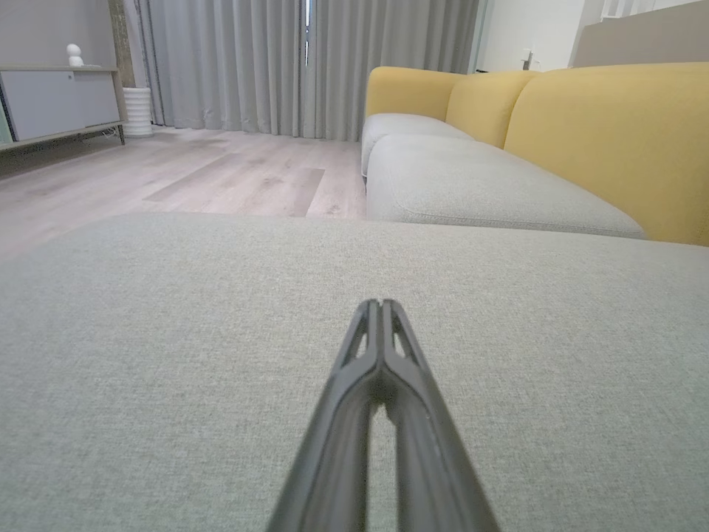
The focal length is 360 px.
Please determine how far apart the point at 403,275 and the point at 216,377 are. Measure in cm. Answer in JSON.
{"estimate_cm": 18.1}
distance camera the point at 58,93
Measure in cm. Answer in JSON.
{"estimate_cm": 202.6}
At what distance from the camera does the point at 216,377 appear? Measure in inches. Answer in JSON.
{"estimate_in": 8.6}
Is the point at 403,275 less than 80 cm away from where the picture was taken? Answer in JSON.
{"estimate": true}
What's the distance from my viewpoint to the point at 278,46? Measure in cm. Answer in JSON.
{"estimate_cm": 334.3}
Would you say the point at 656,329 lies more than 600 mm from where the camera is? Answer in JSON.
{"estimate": false}
